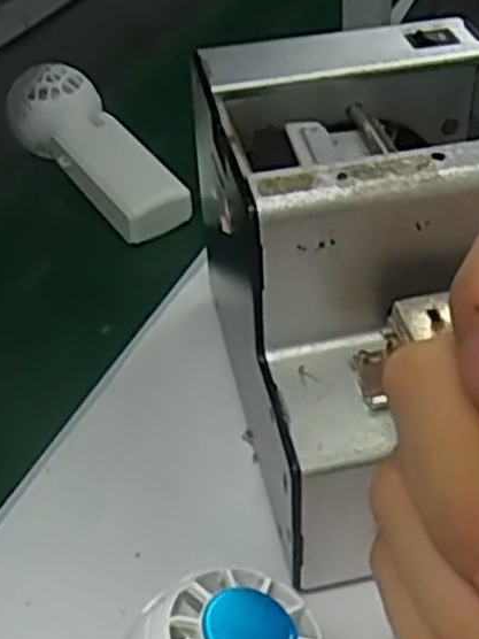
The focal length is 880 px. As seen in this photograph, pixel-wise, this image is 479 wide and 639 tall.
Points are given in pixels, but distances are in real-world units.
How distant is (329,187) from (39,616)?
195 millimetres

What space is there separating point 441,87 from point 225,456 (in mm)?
188

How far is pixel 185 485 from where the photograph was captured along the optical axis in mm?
389

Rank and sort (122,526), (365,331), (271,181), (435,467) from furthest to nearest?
(122,526), (365,331), (271,181), (435,467)

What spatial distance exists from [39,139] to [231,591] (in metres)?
0.416

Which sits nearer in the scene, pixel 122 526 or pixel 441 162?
pixel 441 162

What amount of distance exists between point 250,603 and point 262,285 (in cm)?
10.4

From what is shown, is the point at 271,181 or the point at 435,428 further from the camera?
the point at 271,181

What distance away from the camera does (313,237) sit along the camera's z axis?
30.0 cm

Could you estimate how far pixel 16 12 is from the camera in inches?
32.68

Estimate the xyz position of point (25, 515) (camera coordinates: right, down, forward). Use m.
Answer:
(-0.089, 0.081, 0.378)

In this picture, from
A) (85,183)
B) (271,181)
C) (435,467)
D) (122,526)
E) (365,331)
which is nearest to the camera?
(435,467)

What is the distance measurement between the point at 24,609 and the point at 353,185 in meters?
0.202

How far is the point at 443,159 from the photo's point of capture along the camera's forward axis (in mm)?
304

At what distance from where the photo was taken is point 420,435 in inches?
6.75

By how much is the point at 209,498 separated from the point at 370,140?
0.165 meters

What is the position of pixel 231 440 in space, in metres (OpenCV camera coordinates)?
(-0.003, 0.055, 0.407)

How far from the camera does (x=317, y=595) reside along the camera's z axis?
13.45 inches

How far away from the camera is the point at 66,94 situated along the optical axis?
1.964 feet

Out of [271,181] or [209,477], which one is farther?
[209,477]

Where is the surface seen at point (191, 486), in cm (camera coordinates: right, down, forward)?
(-2.1, 7.2, 38.9)

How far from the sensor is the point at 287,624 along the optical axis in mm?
265

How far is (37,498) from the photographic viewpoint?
0.384 m
